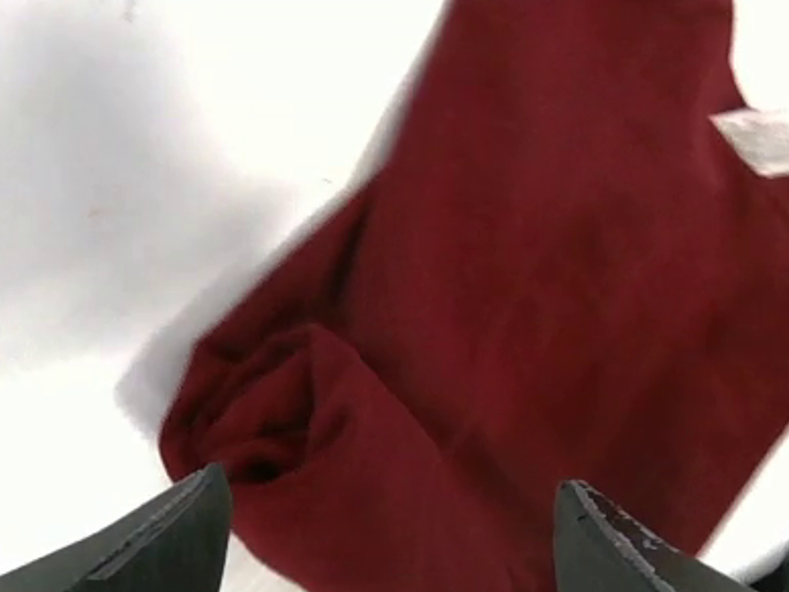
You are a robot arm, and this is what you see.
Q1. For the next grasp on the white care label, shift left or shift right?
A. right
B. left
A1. A

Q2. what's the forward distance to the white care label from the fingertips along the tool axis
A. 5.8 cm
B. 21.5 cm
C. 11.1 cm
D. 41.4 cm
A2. B

